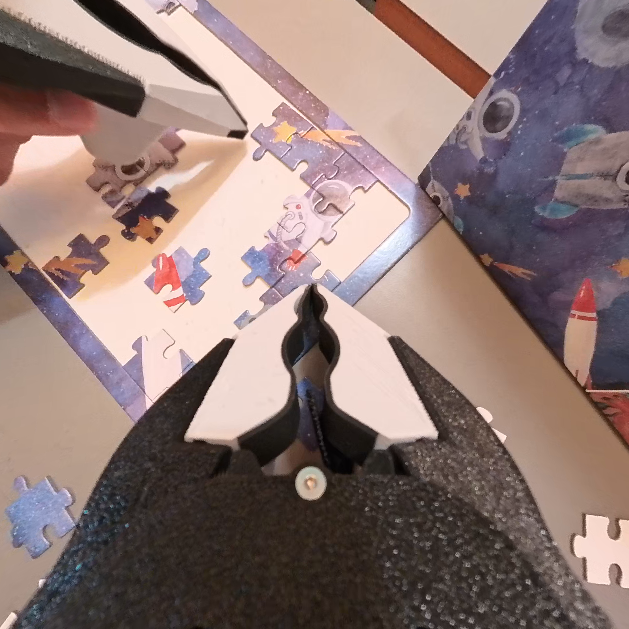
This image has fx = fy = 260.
* **the spot at [258, 73] vs the spot at [528, 290] nearer:** spot at [528, 290]
* **the spot at [428, 95] camera distance (m):** 0.170
* **estimated 3D distance, the spot at [528, 290] to the spot at [103, 277] (m):** 0.243
* **Distance (the spot at [428, 95], the spot at [342, 215]) (m):** 0.099
* **sensor-to-spot at [491, 282] distance (m):** 0.154
